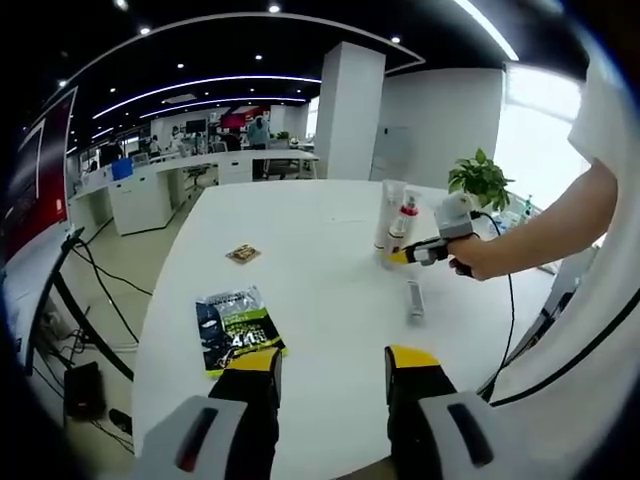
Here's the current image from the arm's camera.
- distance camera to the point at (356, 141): 261.9 cm
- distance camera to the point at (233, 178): 206.1 cm
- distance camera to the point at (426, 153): 261.5 cm
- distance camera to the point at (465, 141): 200.7 cm
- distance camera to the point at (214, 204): 71.7 cm
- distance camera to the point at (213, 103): 447.2 cm
